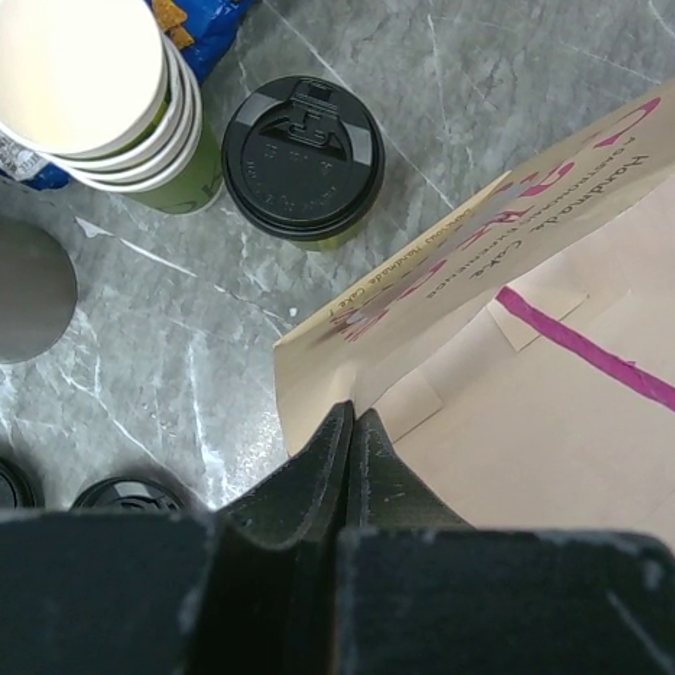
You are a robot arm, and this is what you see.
**Estimate the lid at 302,155's real width, not how big it looks in the image. [cm] Answer in JSON.**
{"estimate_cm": 8.6}

**The lid at 302,155 — depth in cm? Answer in JSON.**
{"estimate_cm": 30.1}

